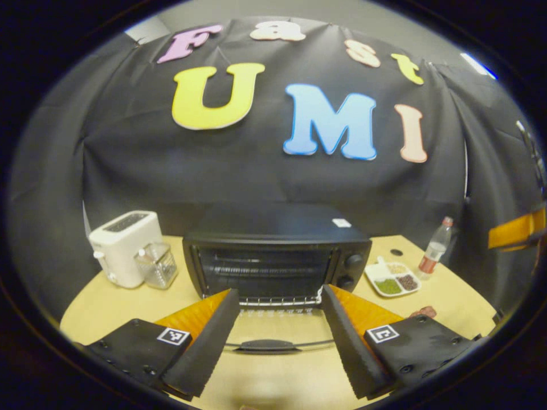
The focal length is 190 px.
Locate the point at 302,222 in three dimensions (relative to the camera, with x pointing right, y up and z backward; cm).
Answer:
(6.0, -4.2, -37.3)

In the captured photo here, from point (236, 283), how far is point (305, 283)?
0.166m

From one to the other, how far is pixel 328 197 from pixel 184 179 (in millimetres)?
525

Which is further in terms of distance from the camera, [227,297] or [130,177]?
[130,177]

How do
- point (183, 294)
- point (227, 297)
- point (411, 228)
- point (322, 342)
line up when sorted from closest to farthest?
point (227, 297), point (322, 342), point (183, 294), point (411, 228)

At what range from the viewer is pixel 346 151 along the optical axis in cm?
59.9

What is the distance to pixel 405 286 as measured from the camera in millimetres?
355

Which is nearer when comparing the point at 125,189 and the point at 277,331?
the point at 277,331

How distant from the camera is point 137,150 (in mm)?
528

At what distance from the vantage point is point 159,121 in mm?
507

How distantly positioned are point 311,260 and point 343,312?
0.345m

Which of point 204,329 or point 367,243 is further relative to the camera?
point 367,243

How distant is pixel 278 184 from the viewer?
0.620m

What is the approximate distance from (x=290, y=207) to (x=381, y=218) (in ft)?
1.540

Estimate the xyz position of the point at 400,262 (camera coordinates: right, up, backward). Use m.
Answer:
(0.442, -0.223, -0.489)

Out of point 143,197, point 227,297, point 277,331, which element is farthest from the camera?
point 143,197

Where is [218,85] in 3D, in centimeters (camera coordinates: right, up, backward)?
(-20.0, 49.0, -50.1)

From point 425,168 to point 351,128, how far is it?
43.9cm

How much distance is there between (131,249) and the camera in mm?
338

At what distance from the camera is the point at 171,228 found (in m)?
0.646

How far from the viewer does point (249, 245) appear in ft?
0.933

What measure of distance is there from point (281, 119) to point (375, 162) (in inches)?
15.47

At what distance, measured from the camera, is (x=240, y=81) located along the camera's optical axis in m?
0.498
